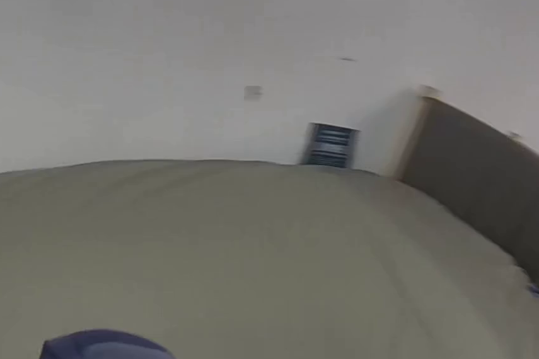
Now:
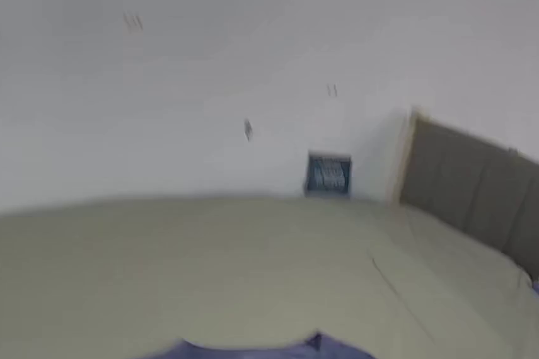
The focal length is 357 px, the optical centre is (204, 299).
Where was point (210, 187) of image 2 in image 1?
[205, 151]
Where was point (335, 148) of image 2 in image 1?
[340, 122]
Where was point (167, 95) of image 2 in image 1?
[165, 49]
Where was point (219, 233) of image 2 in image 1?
[219, 210]
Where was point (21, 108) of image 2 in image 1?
out of view
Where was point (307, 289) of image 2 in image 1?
[318, 286]
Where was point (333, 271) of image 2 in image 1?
[342, 264]
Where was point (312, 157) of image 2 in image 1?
[315, 126]
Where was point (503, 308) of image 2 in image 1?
[504, 314]
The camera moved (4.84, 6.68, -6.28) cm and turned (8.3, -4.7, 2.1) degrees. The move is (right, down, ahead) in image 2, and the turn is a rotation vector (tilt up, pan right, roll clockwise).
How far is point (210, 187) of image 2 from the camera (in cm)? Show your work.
Same point in image 1: (205, 151)
Lens distortion: too large to triangulate
Estimated depth: about 103.4 cm
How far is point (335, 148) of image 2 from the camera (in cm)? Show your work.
Same point in image 1: (340, 122)
Lens distortion: too large to triangulate
Estimated depth: about 106.7 cm
